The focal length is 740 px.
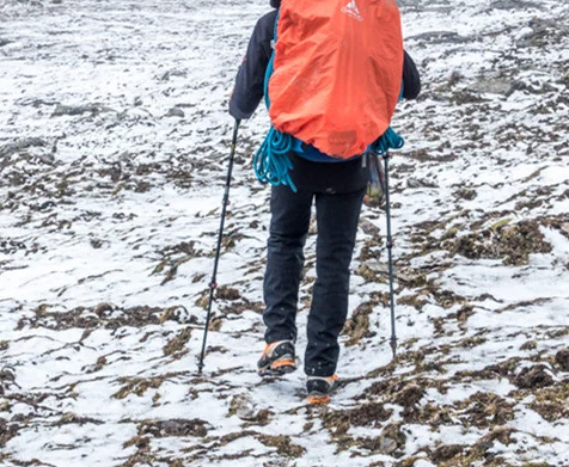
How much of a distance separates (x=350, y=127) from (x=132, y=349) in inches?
133

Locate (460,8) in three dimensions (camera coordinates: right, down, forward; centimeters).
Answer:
(824, -1051, 3445)

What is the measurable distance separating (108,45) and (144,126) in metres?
15.0

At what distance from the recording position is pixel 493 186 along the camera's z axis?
1127 cm

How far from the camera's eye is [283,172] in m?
5.33

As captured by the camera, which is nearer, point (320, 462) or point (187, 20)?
point (320, 462)

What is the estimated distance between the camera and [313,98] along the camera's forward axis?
4.88 metres

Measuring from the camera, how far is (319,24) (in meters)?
4.87

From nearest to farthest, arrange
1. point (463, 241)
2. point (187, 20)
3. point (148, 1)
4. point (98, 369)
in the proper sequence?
point (98, 369) → point (463, 241) → point (187, 20) → point (148, 1)

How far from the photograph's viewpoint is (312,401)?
5469 millimetres

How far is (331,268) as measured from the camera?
5580mm

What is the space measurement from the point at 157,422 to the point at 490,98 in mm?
13964

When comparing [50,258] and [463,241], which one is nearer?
[463,241]

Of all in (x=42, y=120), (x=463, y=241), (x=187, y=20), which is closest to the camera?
(x=463, y=241)

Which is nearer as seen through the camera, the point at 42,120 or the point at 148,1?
the point at 42,120

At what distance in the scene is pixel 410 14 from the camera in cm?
3440

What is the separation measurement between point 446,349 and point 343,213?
1.56 m

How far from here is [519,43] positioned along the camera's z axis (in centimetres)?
2196

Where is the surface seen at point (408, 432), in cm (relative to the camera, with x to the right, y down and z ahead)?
(78, 126, 470)

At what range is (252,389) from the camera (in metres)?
5.81

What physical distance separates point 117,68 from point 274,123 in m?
23.2

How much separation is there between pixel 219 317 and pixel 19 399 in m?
2.11

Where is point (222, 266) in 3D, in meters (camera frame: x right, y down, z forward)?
(-0.74, 0.40, 8.92)
